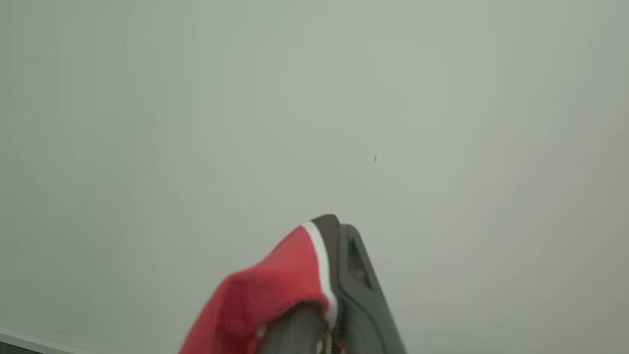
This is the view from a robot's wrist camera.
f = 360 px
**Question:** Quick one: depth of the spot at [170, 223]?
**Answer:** Roughly 66.6 centimeters from the viewpoint.

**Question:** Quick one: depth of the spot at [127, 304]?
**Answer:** Roughly 70.0 centimeters from the viewpoint.

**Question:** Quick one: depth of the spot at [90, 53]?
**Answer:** Roughly 64.2 centimeters from the viewpoint.

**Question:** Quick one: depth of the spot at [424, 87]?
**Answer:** Roughly 57.6 centimeters from the viewpoint.

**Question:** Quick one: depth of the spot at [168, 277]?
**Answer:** Roughly 68.1 centimeters from the viewpoint.

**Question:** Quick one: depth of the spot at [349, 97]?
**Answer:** Roughly 59.5 centimeters from the viewpoint.

